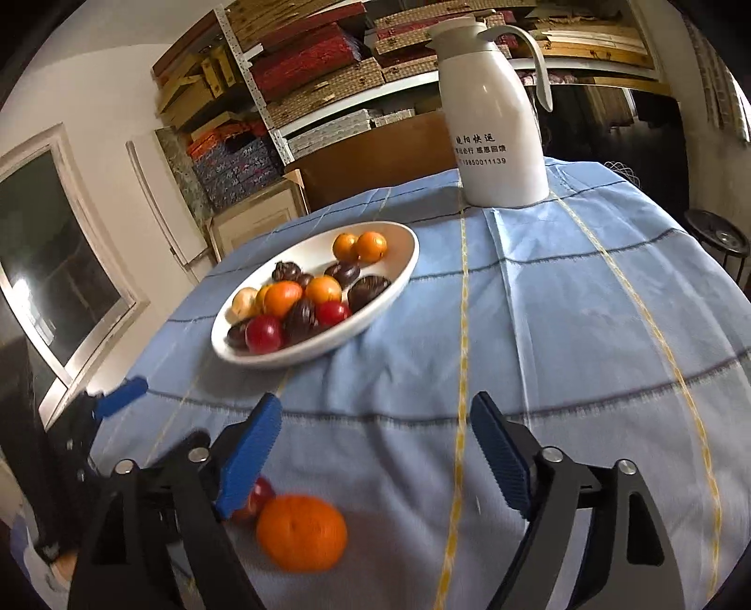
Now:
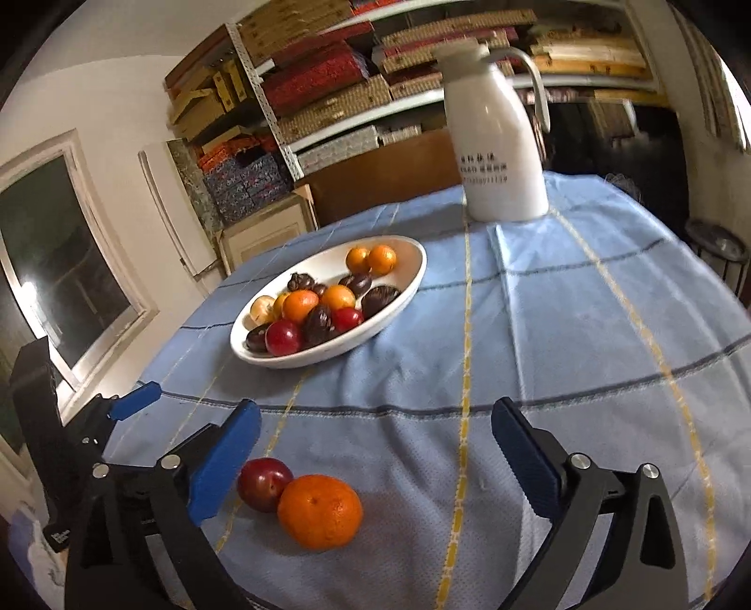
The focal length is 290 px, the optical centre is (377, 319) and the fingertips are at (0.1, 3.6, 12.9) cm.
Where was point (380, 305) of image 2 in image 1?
[368, 298]
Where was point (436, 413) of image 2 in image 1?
[429, 420]
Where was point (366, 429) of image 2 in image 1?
[352, 438]
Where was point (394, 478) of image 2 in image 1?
[383, 496]
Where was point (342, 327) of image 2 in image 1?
[327, 322]
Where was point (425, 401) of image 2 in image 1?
[417, 407]
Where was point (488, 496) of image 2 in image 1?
[485, 519]
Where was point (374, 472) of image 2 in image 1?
[362, 488]
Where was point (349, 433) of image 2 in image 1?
[335, 442]
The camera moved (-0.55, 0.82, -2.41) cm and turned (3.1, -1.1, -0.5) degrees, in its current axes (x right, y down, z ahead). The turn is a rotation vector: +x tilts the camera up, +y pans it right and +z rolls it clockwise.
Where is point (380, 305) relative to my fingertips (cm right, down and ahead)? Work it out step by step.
Same point in image 1: (368, 298)
Lens distortion: small
Corrected for the turn = (368, 298) rotated by (-3.1, 1.1, 0.5) degrees = (374, 314)
Disparity in y = 314 − 305 = 9 px, too small to triangulate
Depth by eye ≈ 27.4 cm
Right of the camera = (x − centre x) × depth ÷ focal length = (380 − 377) × 27.4 ÷ 290 = 0.3 cm
Down from the camera = (y − centre y) × depth ÷ focal length = (305 − 319) × 27.4 ÷ 290 = -1.3 cm
Offset = (right, down, depth) − fingertips = (0.3, -1.3, 27.4) − (0.1, 3.6, 12.9) = (0.2, -4.9, 14.5) cm
Would the fingertips close on that exact spot? no
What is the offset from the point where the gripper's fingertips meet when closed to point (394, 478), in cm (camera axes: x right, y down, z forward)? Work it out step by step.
Same point in image 1: (383, 496)
Lens distortion: too large to triangulate
Depth by eye ≈ 15.7 cm
Right of the camera ≈ 1.0 cm
Down from the camera ≈ 9.7 cm
Offset = (right, down, depth) − fingertips = (1.0, 9.7, 15.7) − (0.1, 3.6, 12.9) = (0.9, 6.1, 2.8) cm
Would the fingertips close on that exact spot? no
